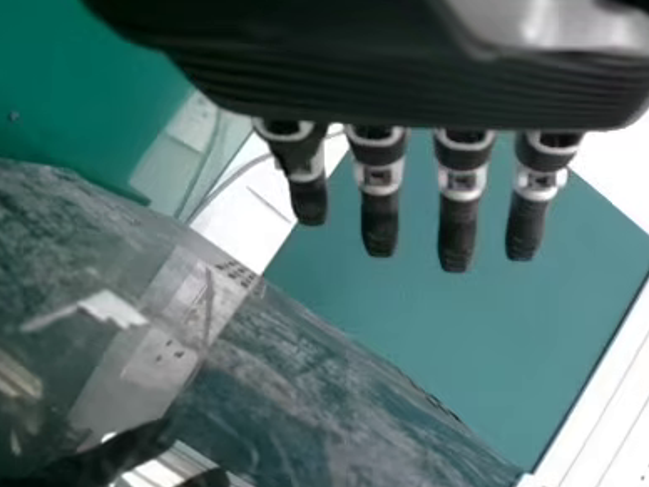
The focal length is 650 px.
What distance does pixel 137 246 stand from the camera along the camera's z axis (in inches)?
9.76

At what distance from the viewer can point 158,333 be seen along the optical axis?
7.17 inches

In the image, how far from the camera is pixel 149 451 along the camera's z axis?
0.121m

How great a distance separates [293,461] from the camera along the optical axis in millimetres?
158

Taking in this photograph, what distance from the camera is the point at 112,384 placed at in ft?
0.452

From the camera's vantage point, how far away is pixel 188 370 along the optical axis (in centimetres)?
17.2

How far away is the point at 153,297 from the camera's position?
20.8cm

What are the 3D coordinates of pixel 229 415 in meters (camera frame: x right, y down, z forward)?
(-0.024, 0.043, 0.160)

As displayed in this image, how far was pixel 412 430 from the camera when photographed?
9.56 inches

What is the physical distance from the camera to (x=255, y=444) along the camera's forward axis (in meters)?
0.154

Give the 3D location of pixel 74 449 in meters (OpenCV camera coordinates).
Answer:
(-0.044, 0.035, 0.106)

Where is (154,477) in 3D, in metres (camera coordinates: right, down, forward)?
(-0.032, 0.042, 0.113)
